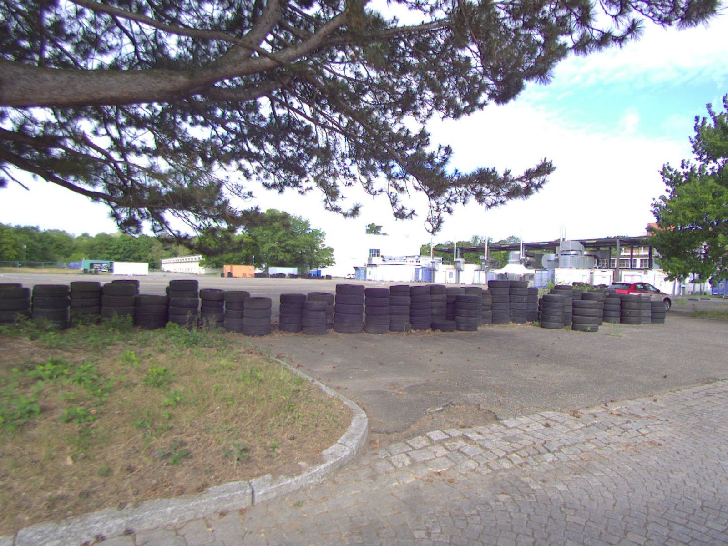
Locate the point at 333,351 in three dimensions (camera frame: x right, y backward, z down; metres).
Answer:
(-0.57, -8.32, 1.39)

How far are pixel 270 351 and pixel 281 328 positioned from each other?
3.05 metres

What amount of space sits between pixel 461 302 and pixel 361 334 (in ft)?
10.1

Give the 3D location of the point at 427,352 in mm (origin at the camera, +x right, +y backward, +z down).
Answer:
(1172, -8318, 1433)

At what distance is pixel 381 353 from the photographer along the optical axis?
805 cm

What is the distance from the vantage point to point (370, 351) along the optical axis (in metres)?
8.28

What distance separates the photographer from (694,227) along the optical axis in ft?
60.6

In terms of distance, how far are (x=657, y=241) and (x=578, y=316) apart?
10.8 metres

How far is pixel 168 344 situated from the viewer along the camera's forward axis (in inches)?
246

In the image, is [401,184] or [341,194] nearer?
[341,194]

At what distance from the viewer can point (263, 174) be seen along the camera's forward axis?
39.2ft

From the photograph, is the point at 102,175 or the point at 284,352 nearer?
the point at 284,352

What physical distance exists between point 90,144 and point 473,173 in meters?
5.89

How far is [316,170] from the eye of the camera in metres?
7.15

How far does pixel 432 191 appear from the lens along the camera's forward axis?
7.60 metres

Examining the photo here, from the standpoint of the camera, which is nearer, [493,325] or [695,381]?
[695,381]

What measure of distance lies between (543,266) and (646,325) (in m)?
54.1

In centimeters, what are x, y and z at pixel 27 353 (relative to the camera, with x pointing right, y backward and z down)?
(-341, -457, 79)

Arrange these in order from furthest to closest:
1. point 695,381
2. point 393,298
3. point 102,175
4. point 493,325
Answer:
point 493,325
point 393,298
point 102,175
point 695,381

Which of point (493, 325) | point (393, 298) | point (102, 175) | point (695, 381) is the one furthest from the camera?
point (493, 325)

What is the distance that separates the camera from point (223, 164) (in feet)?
24.9

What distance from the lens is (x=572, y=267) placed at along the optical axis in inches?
2438

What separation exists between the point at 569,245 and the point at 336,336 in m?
60.3
